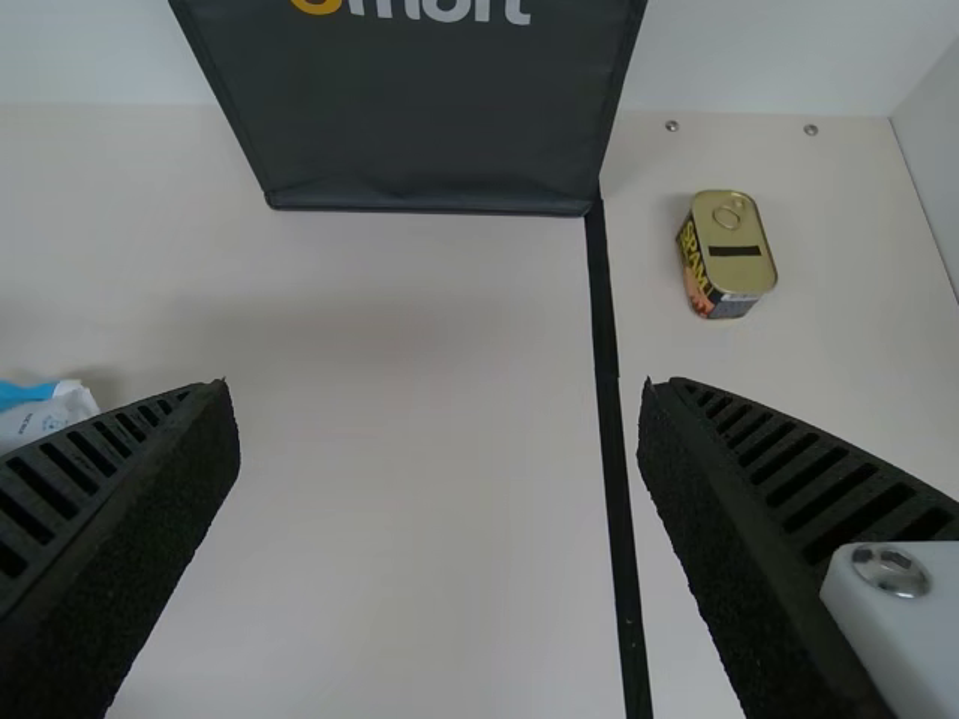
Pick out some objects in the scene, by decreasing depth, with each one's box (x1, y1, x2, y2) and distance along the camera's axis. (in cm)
1. gold tin can: [677, 190, 778, 319], 45.8 cm
2. blue and white package: [0, 379, 100, 455], 40.0 cm

